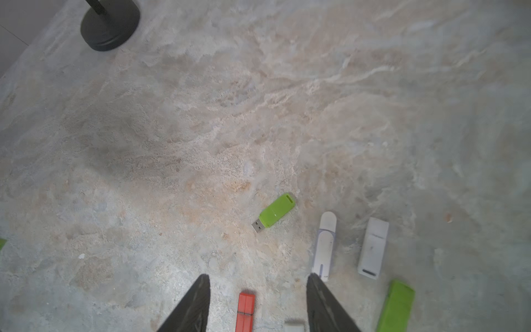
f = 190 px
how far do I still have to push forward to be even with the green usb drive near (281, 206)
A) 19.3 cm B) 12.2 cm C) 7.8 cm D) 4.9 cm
B
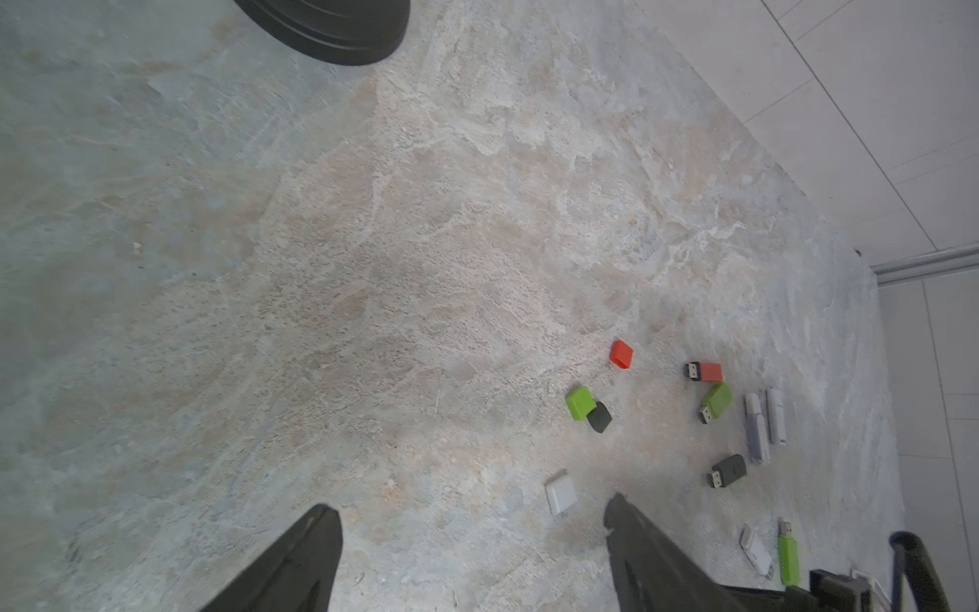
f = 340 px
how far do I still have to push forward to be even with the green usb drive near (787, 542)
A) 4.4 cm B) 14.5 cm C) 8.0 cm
B
